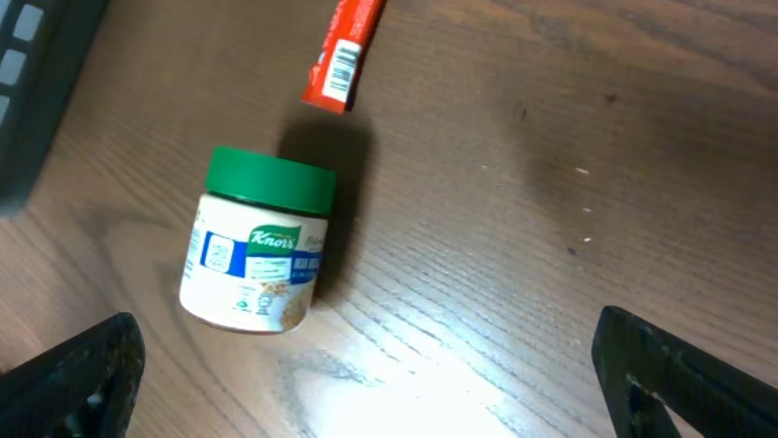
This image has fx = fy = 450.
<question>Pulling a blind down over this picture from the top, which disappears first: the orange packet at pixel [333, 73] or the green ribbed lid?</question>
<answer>the orange packet</answer>
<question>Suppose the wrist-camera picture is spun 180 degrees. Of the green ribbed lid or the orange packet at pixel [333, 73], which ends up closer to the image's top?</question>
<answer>the green ribbed lid</answer>
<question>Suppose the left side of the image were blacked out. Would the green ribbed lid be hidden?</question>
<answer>yes</answer>
